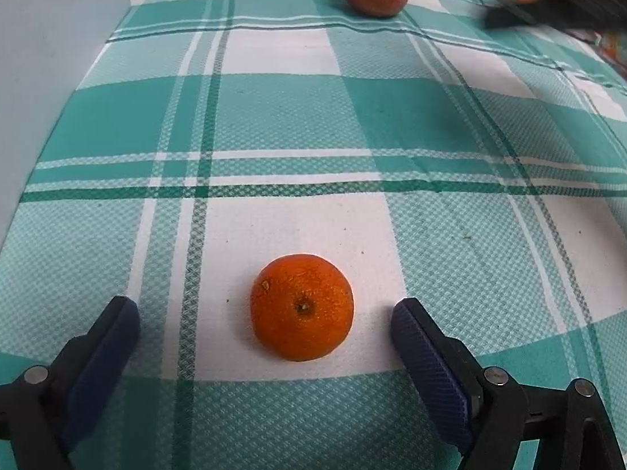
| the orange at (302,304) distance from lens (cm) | 9.6 |
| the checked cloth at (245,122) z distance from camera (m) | 0.179 |
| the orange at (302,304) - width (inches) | 1.2 |
